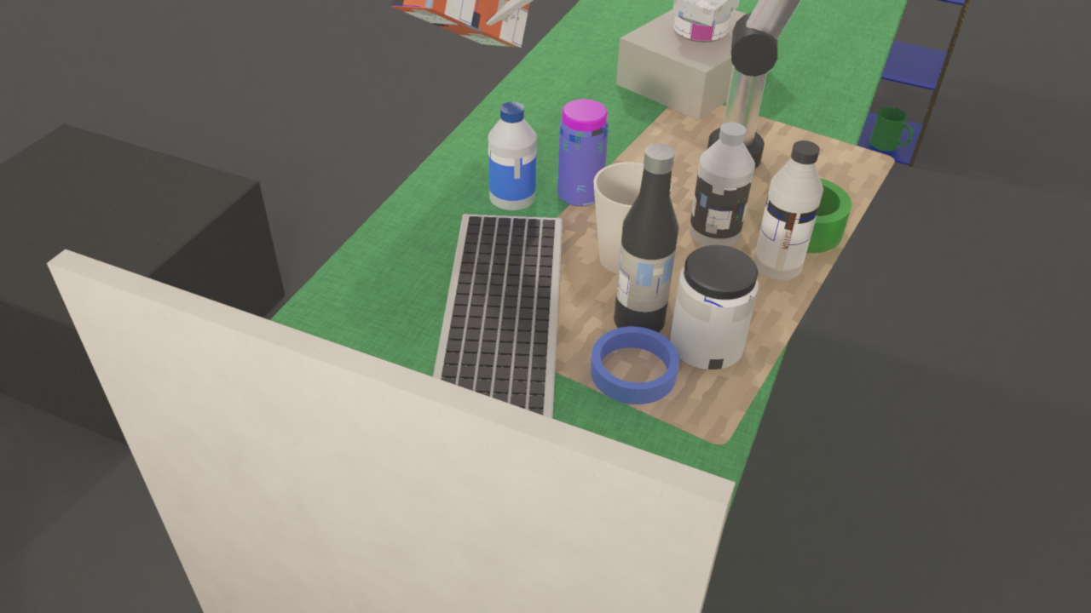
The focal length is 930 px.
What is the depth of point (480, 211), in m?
1.230
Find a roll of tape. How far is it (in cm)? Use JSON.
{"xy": [628, 388], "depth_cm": 96.8}
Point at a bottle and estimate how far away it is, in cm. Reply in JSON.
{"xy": [648, 246], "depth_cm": 96.9}
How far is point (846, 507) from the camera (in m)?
1.886
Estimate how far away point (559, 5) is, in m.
3.588
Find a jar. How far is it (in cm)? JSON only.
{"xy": [713, 306], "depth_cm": 95.4}
